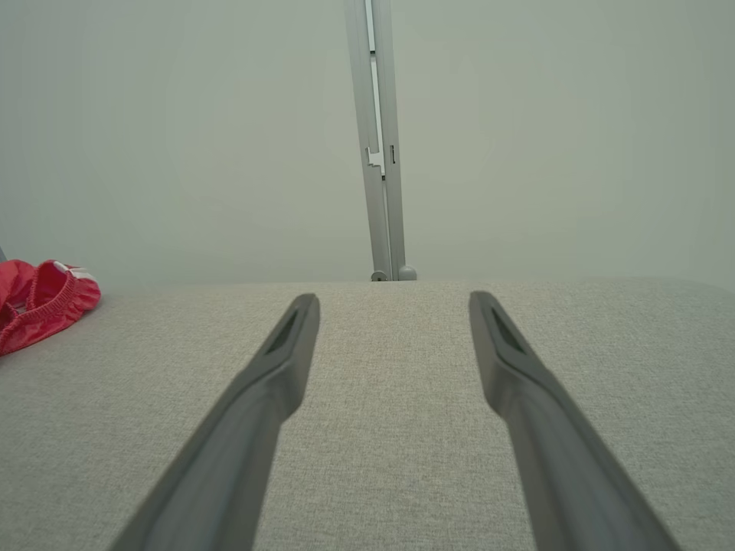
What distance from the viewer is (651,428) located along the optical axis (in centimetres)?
24.4

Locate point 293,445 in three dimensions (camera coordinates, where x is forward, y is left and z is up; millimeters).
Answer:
(263, 51, -119)

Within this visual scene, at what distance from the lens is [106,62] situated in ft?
2.414

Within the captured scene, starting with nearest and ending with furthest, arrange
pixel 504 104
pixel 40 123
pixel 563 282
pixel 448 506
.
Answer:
pixel 448 506 < pixel 563 282 < pixel 504 104 < pixel 40 123

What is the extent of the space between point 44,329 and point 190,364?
0.746 ft

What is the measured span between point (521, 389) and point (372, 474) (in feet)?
0.636

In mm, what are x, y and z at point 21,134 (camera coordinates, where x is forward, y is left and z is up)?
(824, 764, 313)

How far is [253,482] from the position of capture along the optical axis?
0.214 ft

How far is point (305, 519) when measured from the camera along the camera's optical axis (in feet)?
0.718

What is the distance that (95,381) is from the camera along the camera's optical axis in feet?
1.155

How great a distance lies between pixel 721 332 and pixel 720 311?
55mm

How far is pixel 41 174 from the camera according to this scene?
861 mm

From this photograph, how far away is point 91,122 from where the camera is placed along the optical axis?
0.793 meters

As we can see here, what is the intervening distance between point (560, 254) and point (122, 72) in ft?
3.134

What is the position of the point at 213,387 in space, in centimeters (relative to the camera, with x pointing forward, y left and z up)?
(32.5, 13.0, -9.6)

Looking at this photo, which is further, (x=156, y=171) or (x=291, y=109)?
(x=156, y=171)

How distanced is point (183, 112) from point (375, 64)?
0.395m

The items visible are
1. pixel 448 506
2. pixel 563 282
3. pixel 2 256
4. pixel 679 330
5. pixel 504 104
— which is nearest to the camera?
pixel 448 506

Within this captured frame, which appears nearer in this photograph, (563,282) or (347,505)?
(347,505)

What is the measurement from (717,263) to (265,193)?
3.099ft

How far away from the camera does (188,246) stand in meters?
0.887

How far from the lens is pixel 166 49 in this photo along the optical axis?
0.711 meters
